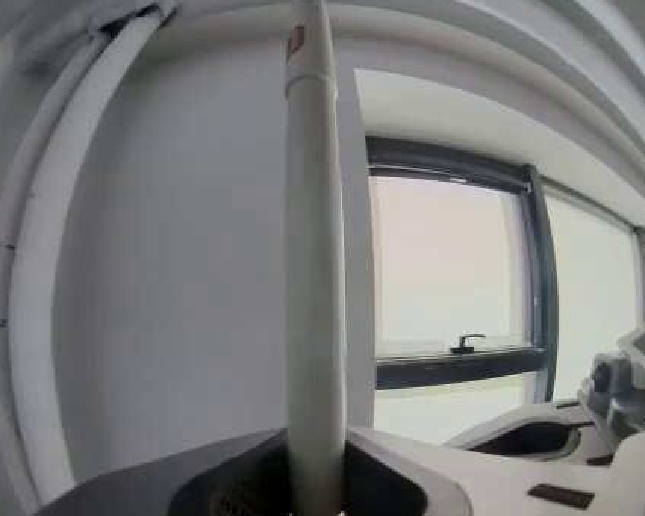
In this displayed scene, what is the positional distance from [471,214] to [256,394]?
1.042 m

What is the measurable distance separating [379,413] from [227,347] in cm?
61.5

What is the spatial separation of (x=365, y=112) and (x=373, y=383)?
0.824 meters

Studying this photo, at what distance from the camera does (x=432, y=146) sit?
0.862m

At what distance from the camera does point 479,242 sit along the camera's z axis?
2.912 feet

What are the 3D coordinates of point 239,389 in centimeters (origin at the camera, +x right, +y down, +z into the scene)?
(-17.3, 27.1, 40.5)

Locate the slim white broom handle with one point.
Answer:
(312, 300)

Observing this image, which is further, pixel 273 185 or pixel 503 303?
pixel 503 303

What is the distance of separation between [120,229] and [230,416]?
53.5 centimetres

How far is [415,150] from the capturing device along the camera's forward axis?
84.9cm

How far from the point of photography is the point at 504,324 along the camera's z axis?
820 mm

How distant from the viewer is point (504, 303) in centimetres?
84.1

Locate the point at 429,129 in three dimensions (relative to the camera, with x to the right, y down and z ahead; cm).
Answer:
(39.4, -49.2, 80.2)

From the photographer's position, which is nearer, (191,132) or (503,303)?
(191,132)

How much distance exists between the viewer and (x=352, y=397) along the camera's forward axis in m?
0.390

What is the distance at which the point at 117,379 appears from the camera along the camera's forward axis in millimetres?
376

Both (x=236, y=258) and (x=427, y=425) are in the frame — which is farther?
(x=427, y=425)

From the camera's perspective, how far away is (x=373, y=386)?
1.304 feet
